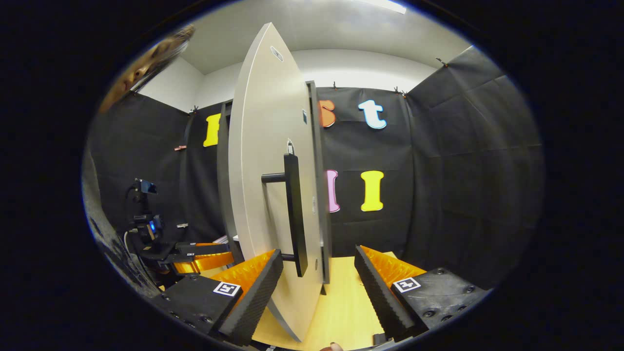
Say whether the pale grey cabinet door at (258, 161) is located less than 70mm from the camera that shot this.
no
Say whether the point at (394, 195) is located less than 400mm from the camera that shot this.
no
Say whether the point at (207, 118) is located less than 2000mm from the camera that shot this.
yes
